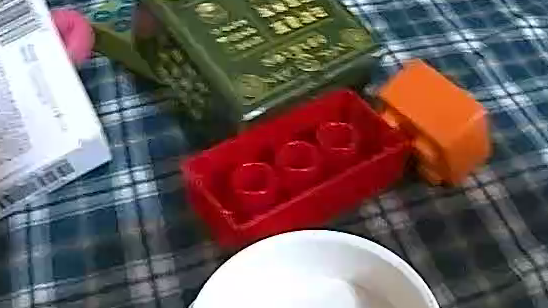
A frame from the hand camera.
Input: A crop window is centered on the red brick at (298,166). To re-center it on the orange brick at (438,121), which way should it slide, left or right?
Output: right
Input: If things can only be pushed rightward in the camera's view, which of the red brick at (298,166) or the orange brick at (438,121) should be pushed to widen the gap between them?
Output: the orange brick
